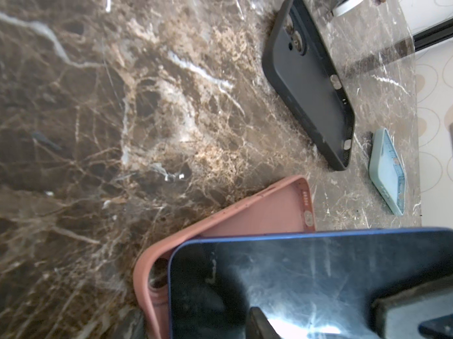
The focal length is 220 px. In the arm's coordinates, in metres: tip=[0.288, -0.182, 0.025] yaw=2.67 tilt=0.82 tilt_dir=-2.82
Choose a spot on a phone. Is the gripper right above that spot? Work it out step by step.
Phone: pixel (307, 272)
Spot straight below the gripper: (186, 319)
Offset right in the picture ≈ 0.047 m
Offset up in the picture ≈ 0.018 m
Picture right, in the arm's axes = (cos(yaw), sin(yaw)) = (cos(2.67), sin(2.67)) = (-0.891, 0.454)
Picture up, in the arm's axes = (-sin(yaw), cos(yaw)) = (-0.454, -0.891)
Move = offset right * picture right + offset up * picture up = 0.047 * (-0.891, 0.454) + 0.018 * (-0.454, -0.891) = (-0.050, 0.005) m
New position = tip + move = (0.288, -0.182) + (-0.050, 0.005) = (0.238, -0.177) m
Distance to move = sqrt((-0.050)^2 + 0.005^2) = 0.050 m
Lined up (within 0.02 m)? 0.050 >= 0.02, so no
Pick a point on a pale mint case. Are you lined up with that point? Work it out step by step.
Pale mint case: pixel (386, 170)
Spot straight below the gripper: (186, 319)
Offset right in the picture ≈ 0.381 m
Offset up in the picture ≈ 0.105 m
Picture right, in the arm's axes = (cos(yaw), sin(yaw)) = (cos(2.67), sin(2.67)) = (-0.891, 0.454)
Picture up, in the arm's axes = (-sin(yaw), cos(yaw)) = (-0.454, -0.891)
Move = offset right * picture right + offset up * picture up = 0.381 * (-0.891, 0.454) + 0.105 * (-0.454, -0.891) = (-0.387, 0.079) m
New position = tip + move = (0.288, -0.182) + (-0.387, 0.079) = (-0.099, -0.103) m
Distance to move = sqrt((-0.387)^2 + 0.079^2) = 0.395 m
Lined up (within 0.02 m)? 0.395 >= 0.02, so no
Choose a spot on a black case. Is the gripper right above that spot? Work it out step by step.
Black case: pixel (310, 88)
Spot straight below the gripper: (186, 319)
Offset right in the picture ≈ 0.141 m
Offset up in the picture ≈ 0.148 m
Picture right, in the arm's axes = (cos(yaw), sin(yaw)) = (cos(2.67), sin(2.67)) = (-0.891, 0.454)
Picture up, in the arm's axes = (-sin(yaw), cos(yaw)) = (-0.454, -0.891)
Move = offset right * picture right + offset up * picture up = 0.141 * (-0.891, 0.454) + 0.148 * (-0.454, -0.891) = (-0.193, -0.068) m
New position = tip + move = (0.288, -0.182) + (-0.193, -0.068) = (0.095, -0.250) m
Distance to move = sqrt((-0.193)^2 + (-0.068)^2) = 0.205 m
Lined up (within 0.02 m)? 0.205 >= 0.02, so no
